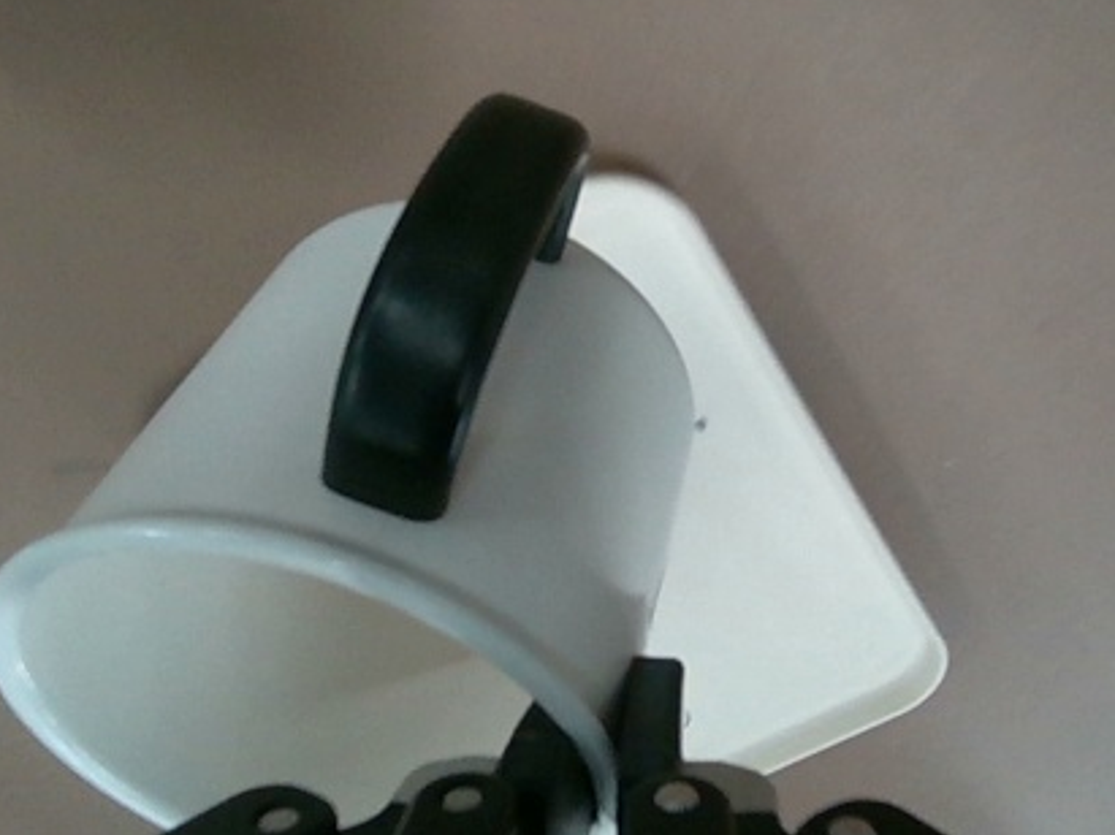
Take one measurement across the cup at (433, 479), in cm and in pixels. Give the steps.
Physical size ~ 7.9 cm
Edges: (148, 425), (670, 524)
Size in pixels = sqrt((670 - 148)**2 + (524 - 425)**2) = 531 px
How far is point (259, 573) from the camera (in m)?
0.19
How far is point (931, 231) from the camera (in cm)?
38.0
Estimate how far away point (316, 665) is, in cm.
19.4
